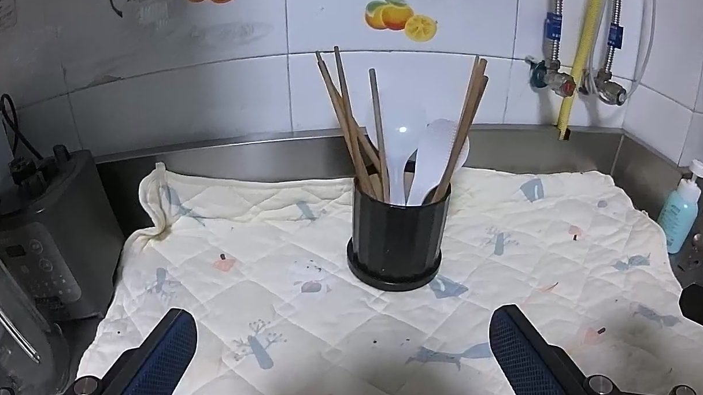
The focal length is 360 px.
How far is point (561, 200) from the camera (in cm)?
51.3
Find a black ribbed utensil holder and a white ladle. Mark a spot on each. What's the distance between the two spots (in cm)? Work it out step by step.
Black ribbed utensil holder: pixel (393, 248), depth ≈ 35.7 cm
White ladle: pixel (438, 136), depth ≈ 39.0 cm
Offset in the image plane ≈ 13.5 cm
Depth offset = 39.0 - 35.7 = 3.3 cm
Straight-line distance = √(offset in the image plane² + depth offset²) = √(13.5² + 3.3²) = 13.9 cm
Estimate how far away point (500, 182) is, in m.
0.515
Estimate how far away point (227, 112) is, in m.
0.450
